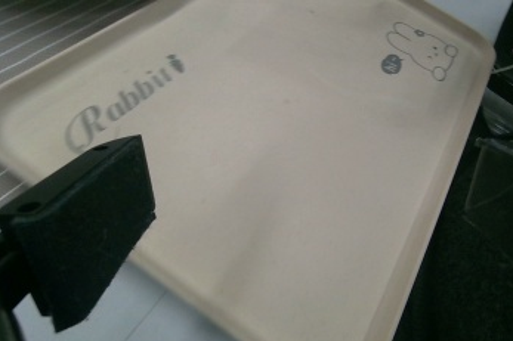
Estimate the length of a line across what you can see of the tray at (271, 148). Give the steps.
Actual size ≈ 27.6 cm
Opposite edges: (41, 66), (438, 213)
Size in the image = sqrt((438 - 41)^2 + (213 - 66)^2) = 423 px
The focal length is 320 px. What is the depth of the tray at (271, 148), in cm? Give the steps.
Distance from the camera = focal length * actual size / size in the image = 320 * 27.6 / 423 = 20.9 cm
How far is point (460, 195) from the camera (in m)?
0.255
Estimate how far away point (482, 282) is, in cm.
22.1
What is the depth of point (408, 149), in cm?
25.1
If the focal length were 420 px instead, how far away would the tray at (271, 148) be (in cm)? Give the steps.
Distance from the camera = focal length * actual size / size in the image = 420 * 27.6 / 423 = 27.4 cm
